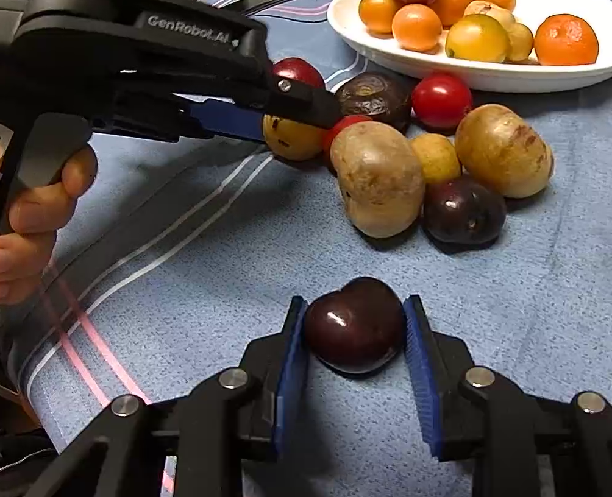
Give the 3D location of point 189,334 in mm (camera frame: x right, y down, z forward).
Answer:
(-46, 34, 141)

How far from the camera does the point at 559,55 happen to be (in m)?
0.163

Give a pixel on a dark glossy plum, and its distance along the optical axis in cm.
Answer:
(355, 333), 10.2 cm

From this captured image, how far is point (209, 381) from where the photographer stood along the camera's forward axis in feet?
0.263

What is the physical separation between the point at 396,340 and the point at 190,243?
0.111 m

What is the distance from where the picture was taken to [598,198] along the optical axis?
12.8 centimetres

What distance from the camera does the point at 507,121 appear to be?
12.1cm

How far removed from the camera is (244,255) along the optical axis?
0.164m

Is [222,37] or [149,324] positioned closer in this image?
[222,37]

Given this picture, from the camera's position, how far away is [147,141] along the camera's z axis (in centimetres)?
24.8

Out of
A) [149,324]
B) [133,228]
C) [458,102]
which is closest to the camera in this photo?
[149,324]

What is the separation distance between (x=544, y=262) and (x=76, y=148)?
183mm

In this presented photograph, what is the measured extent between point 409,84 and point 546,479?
0.691 ft

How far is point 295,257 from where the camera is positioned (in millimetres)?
156

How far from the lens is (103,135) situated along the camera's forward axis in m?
0.279

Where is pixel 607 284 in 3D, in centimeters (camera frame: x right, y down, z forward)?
(11.1, 1.7, 10.7)

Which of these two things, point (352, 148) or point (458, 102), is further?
point (458, 102)

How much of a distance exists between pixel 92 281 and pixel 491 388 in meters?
0.174
